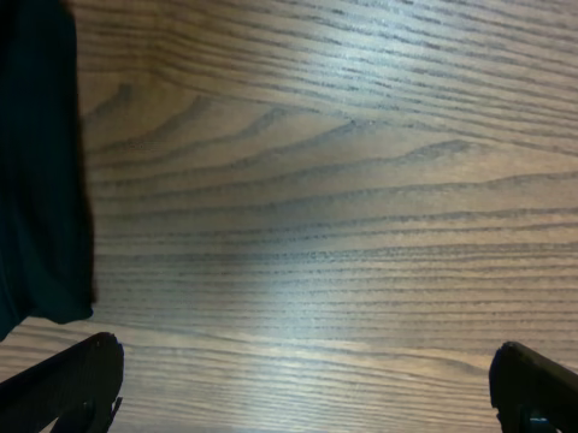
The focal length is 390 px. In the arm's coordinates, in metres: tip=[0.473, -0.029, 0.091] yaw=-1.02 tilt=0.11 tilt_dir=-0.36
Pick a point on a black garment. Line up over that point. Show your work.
Black garment: pixel (7, 233)
Going straight down, the gripper lands at: (290, 213)
Offset right in the picture ≈ -0.111 m
Offset up in the picture ≈ 0.004 m
Picture right, in the arm's axes = (cos(yaw), sin(yaw)) = (cos(-1.02), sin(-1.02)) = (0.523, -0.852)
Picture up, in the arm's axes = (-sin(yaw), cos(yaw)) = (0.852, 0.523)
Move = offset right × picture right + offset up × picture up = -0.111 × (0.523, -0.852) + 0.004 × (0.852, 0.523) = (-0.055, 0.097) m
New position = tip + move = (0.473, -0.029) + (-0.055, 0.097) = (0.418, 0.068) m
Distance to move = √((-0.055)² + 0.097²) = 0.112 m
Lined up to begin with (within 0.02 m)? 0.112 ≥ 0.02, so no
